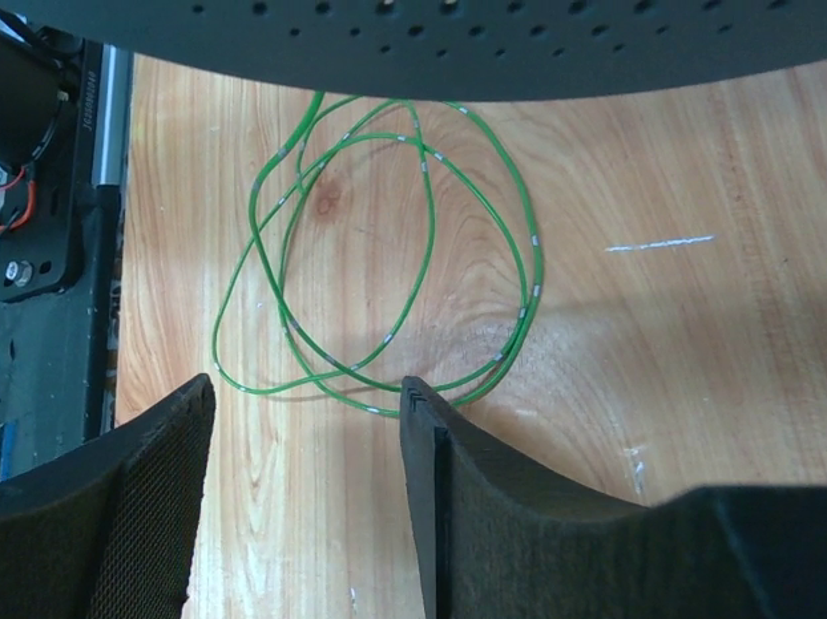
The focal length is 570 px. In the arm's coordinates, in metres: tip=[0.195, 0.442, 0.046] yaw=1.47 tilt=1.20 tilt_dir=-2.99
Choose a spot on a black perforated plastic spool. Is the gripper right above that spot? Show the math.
Black perforated plastic spool: at (463, 49)
Spot straight below the gripper: (371, 402)
Error right in the picture ≈ 0.069 m
Error up in the picture ≈ 0.026 m
Picture right, in the arm's axes = (cos(yaw), sin(yaw)) = (cos(1.47), sin(1.47)) = (0.101, 0.995)
Picture up, in the arm's axes = (-sin(yaw), cos(yaw)) = (-0.995, 0.101)
Move = error right · picture right + error up · picture up = 0.069 · (0.101, 0.995) + 0.026 · (-0.995, 0.101) = (-0.019, 0.071) m
Target = tip + move = (0.195, 0.442) + (-0.019, 0.071) = (0.176, 0.513) m
Length of the move = √((-0.019)² + 0.071²) = 0.073 m
Lined up (within 0.02 m)? 0.073 ≥ 0.02, so no
